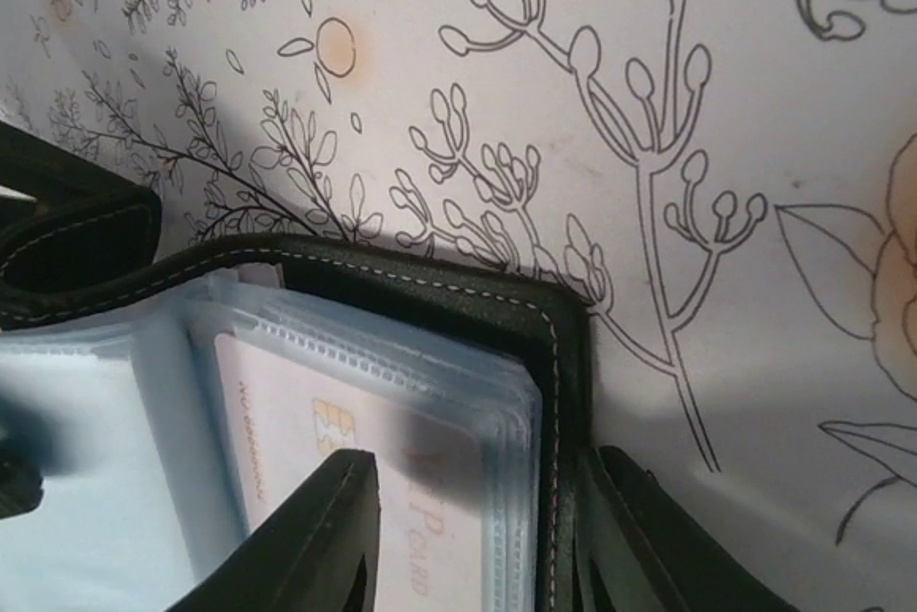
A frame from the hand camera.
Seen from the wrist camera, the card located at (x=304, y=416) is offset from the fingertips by 3.0 cm to the left.
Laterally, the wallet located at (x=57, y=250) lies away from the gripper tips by 8.5 cm to the left.
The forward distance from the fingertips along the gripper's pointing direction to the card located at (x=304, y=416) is 1.7 cm.
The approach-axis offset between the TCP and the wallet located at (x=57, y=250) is 4.5 cm.
